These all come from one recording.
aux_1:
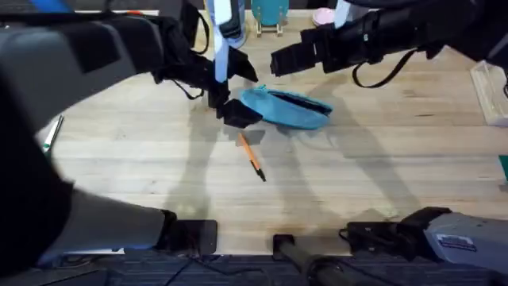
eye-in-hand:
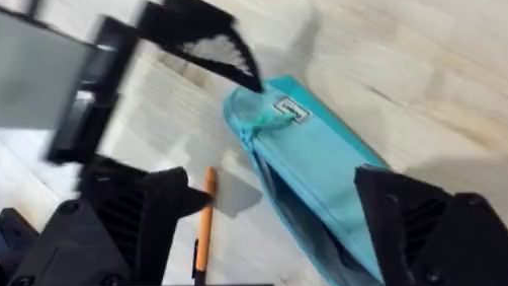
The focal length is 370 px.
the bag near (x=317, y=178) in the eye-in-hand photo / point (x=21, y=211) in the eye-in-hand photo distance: 0.455 m
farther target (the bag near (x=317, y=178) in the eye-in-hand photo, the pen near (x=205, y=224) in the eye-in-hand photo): the pen
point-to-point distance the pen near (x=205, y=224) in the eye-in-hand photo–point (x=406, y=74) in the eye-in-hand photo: 0.258 m
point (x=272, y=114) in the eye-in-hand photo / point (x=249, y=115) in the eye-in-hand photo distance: 0.020 m
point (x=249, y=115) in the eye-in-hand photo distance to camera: 0.309 m
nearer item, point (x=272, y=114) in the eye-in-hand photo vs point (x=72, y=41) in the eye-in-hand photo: point (x=72, y=41) in the eye-in-hand photo
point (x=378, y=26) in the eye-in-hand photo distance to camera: 0.358 m
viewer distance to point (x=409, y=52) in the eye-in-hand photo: 0.345 m
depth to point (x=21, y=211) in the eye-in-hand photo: 0.531 m
